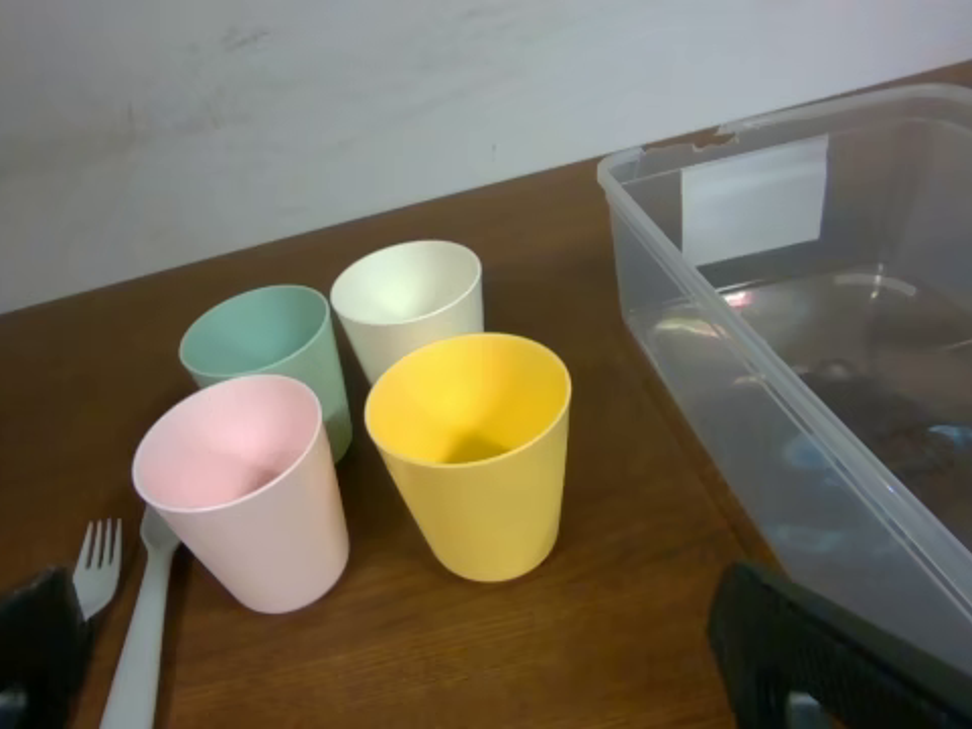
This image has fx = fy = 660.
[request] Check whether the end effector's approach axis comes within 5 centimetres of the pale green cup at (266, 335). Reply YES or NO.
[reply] NO.
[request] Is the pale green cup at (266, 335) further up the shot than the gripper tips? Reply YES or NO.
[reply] YES.
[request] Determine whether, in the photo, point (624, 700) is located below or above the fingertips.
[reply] Below.
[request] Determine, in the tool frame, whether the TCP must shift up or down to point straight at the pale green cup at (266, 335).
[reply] Down.
